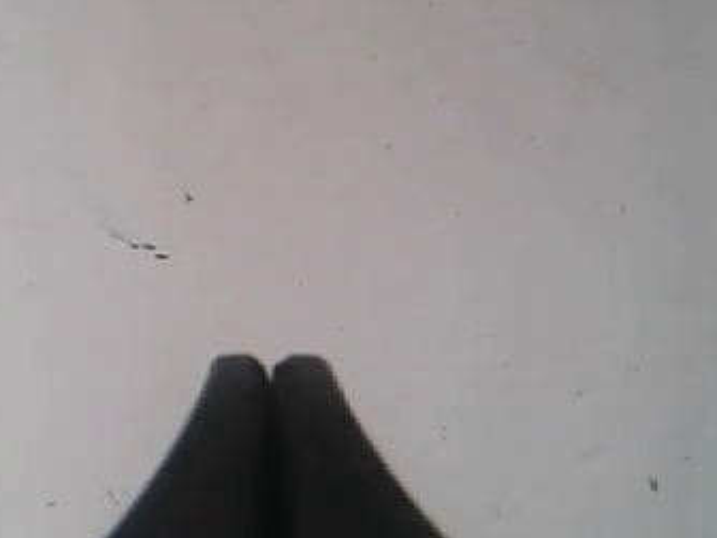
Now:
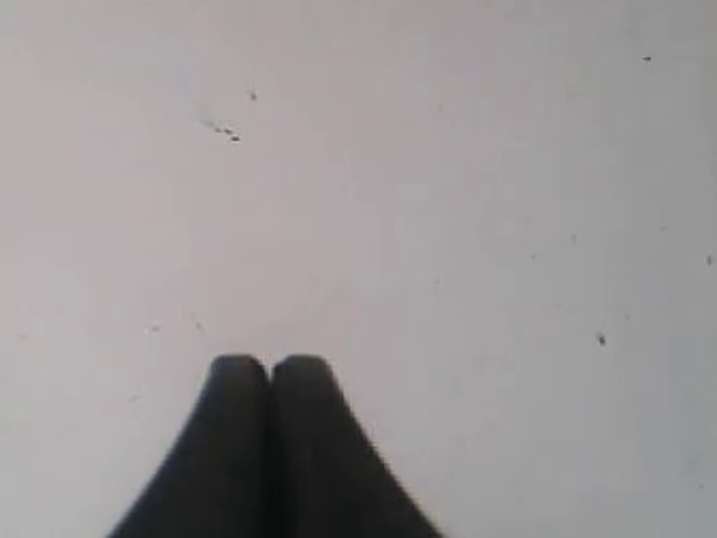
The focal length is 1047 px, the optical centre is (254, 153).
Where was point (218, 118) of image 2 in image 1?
[136, 231]
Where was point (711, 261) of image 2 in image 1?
out of view
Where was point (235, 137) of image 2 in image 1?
[163, 256]
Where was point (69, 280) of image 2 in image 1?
out of view
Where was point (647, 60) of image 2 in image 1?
out of view
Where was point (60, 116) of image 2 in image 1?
out of view
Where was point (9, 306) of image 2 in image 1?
out of view
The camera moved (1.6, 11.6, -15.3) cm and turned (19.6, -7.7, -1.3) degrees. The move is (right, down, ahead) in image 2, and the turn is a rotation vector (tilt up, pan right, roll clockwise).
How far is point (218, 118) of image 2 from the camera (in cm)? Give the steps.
In image 1: (136, 231)
Lens distortion: small
Without the rotation = (136, 231) rotated by (-19.6, 7.7, 1.3) degrees = (268, 613)
Shift in y = 613 - 118 = 495 px
Pixels from centre = 613 - 153 = 460 px
Depth = (focal length × move down - pixels from centre × move ahead) / shift = (1047 × 11.6 - 460 × (-15.3)) / 495 = (12145.2 - (-7038)) / 495 = 19183.2 / 495 = 38.8 cm
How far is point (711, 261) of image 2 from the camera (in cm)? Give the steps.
In image 1: out of view, so can't triangulate
Estimated depth ≈ 37.3 cm
